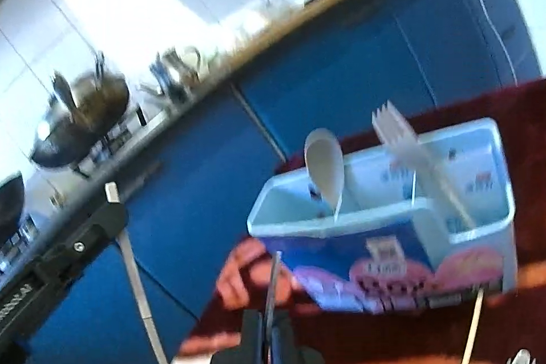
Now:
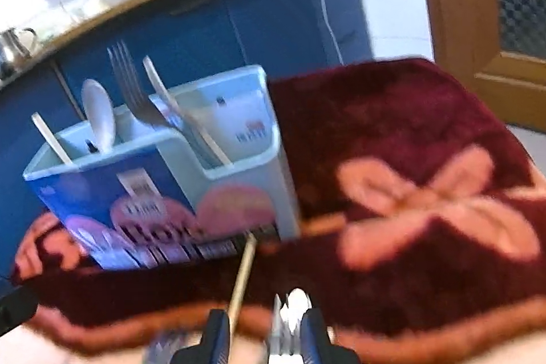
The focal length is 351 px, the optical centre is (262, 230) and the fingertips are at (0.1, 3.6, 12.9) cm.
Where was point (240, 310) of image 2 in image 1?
out of view
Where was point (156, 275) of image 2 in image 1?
[383, 322]
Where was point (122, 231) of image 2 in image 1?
[357, 284]
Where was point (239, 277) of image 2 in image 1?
[470, 334]
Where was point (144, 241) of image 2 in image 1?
[377, 292]
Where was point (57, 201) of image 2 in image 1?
[288, 252]
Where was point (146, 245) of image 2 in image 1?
[378, 296]
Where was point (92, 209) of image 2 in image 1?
[330, 264]
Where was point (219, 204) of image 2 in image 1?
[457, 265]
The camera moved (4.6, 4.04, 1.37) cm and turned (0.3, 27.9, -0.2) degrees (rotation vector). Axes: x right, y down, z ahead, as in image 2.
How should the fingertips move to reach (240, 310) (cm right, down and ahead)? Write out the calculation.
Match in image 1: out of view, so can't triangulate
Depth by eye: about 21.6 cm
Right of the camera = (x - centre x) * depth / focal length = (240 - 262) * 21.6 / 351 = -1.4 cm
Down from the camera = (y - centre y) * depth / focal length = (310 - 230) * 21.6 / 351 = 4.9 cm
Offset = (right, down, depth) - fingertips = (-1.4, 4.9, 21.6) - (0.1, 3.6, 12.9) = (-1.5, 1.3, 8.7) cm
Is that point where the fingertips would close? no
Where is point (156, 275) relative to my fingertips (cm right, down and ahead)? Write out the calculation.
Match in image 1: (383, 322)
Lens distortion: too large to triangulate
Depth by eye: about 26.4 cm
Right of the camera: about -8.3 cm
Down from the camera: about 3.5 cm
Offset = (right, down, depth) - fingertips = (-8.3, 3.5, 26.4) - (0.1, 3.6, 12.9) = (-8.4, -0.1, 13.5) cm
Is that point where the fingertips would close? no
